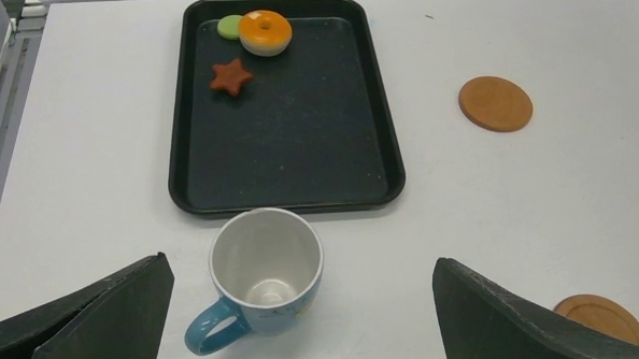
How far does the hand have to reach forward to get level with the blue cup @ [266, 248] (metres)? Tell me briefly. 0.141 m in the pointing direction.
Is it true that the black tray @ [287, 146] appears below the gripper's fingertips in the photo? No.
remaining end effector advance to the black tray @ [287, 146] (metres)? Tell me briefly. 0.306 m or so.
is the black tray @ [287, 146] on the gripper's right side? No.
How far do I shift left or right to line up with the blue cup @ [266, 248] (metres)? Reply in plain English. 0.040 m to the left to line up with the blue cup @ [266, 248].
